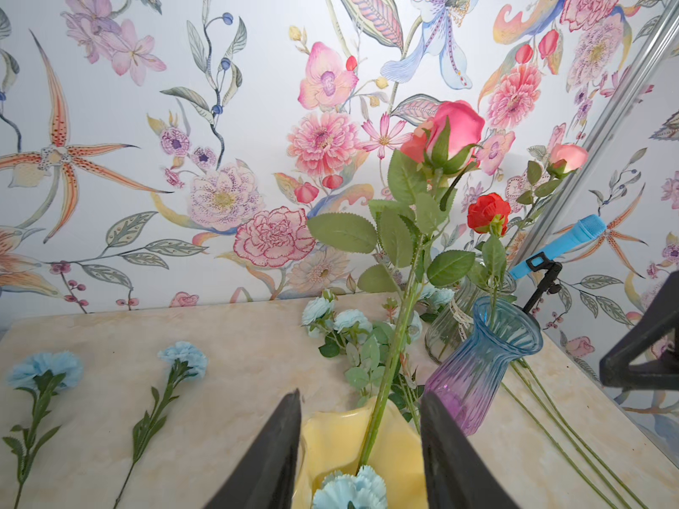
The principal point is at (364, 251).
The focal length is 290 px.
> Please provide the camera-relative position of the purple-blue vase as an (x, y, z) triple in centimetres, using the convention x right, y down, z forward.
[16.2, 19.3, 44.3]
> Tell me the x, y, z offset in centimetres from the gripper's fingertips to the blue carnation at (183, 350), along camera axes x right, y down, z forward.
[-26.9, 9.5, 33.5]
